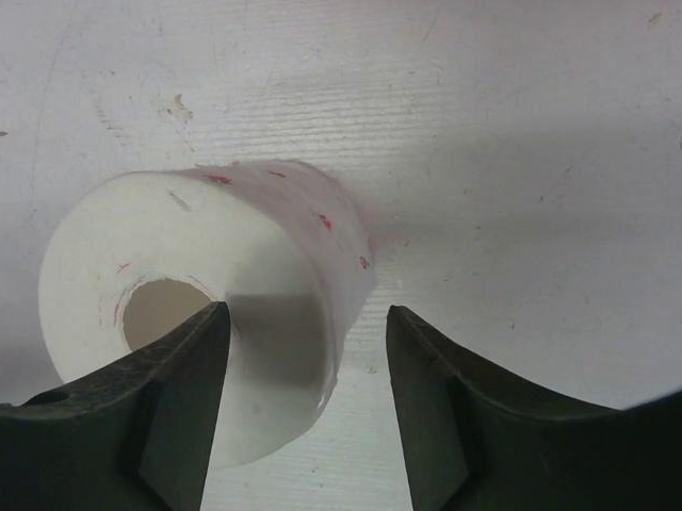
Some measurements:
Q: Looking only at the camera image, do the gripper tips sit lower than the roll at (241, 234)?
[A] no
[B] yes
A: B
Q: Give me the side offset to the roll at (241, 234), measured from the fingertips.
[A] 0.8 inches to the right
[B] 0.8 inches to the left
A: B
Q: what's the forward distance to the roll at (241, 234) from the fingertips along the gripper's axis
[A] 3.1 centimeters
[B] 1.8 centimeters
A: B
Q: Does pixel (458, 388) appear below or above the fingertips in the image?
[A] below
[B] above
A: A
